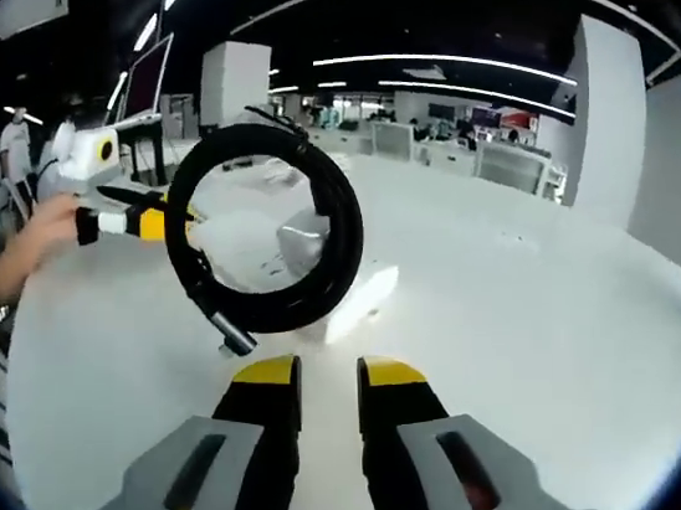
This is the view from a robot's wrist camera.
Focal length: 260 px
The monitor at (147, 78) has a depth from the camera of 48 centimeters.
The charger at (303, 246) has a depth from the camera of 14 centimeters.
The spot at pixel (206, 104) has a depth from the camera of 391 centimeters.
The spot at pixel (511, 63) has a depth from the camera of 278 centimeters.
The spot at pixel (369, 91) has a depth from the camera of 451 centimeters.
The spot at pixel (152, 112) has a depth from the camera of 48 centimeters.
